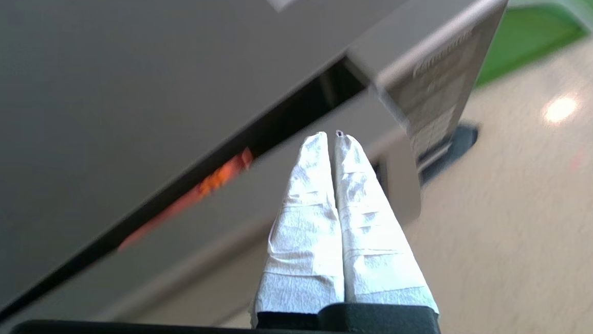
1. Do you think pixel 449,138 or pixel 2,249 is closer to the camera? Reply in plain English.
Pixel 449,138 and pixel 2,249 differ in depth, and the closer of them is pixel 2,249.
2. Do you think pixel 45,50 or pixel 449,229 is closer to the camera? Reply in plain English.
Pixel 45,50 and pixel 449,229 differ in depth, and the closer of them is pixel 45,50.
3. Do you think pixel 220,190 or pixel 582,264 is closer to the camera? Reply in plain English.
Pixel 220,190 and pixel 582,264 differ in depth, and the closer of them is pixel 220,190.
